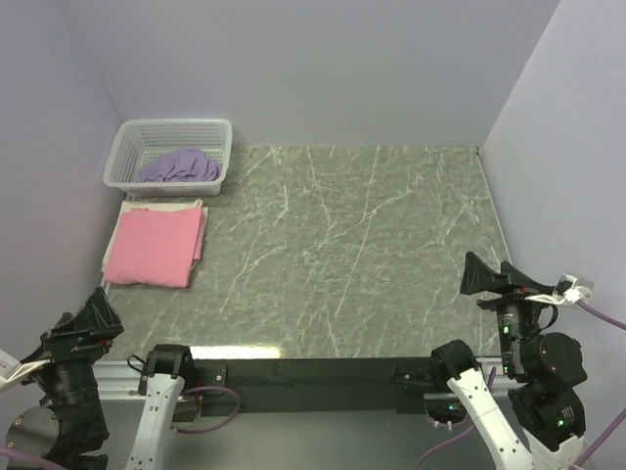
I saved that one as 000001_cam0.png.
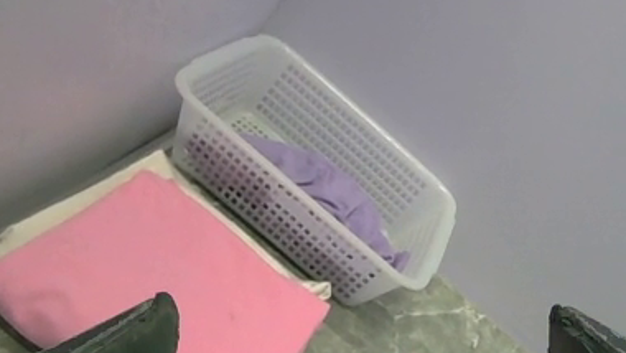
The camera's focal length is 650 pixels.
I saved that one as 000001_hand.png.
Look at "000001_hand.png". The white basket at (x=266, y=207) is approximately 0.35 m in width.
